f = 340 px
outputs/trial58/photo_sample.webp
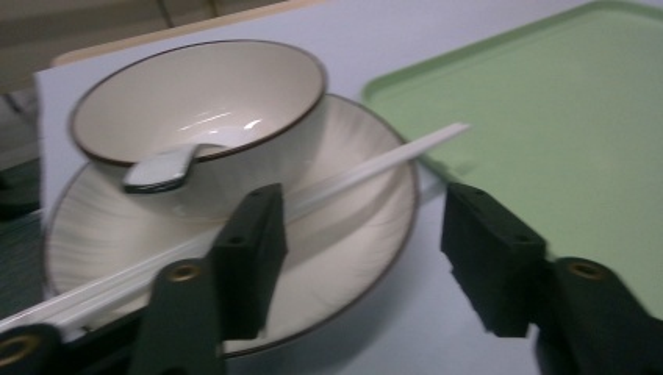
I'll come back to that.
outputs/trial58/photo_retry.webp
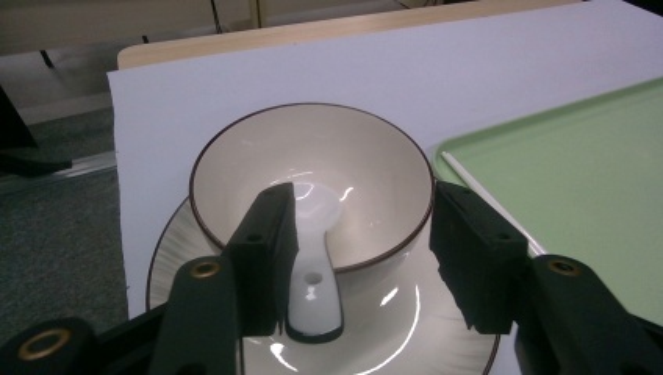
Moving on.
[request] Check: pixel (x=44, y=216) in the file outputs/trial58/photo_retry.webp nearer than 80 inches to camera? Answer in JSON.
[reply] {"result": true}
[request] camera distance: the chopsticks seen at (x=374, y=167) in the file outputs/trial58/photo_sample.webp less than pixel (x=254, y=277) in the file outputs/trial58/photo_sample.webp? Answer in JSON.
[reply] {"result": false}
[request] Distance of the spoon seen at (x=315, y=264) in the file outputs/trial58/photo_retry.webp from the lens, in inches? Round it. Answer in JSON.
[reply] {"result_in": 5}
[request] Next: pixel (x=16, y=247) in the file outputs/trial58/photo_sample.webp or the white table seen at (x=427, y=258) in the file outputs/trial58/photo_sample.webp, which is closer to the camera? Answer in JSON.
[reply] {"result": "white table seen at (x=427, y=258) in the file outputs/trial58/photo_sample.webp"}
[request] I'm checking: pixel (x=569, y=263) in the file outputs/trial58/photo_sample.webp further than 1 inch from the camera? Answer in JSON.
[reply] {"result": true}
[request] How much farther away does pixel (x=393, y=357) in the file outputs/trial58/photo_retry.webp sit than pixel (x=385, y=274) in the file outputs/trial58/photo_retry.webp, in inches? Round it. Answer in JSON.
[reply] {"result_in": 1}
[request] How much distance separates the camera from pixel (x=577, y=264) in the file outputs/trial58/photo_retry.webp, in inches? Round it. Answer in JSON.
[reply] {"result_in": 3}
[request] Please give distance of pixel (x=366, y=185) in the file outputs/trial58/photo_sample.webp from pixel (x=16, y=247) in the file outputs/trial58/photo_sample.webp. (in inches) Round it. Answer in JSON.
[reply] {"result_in": 50}
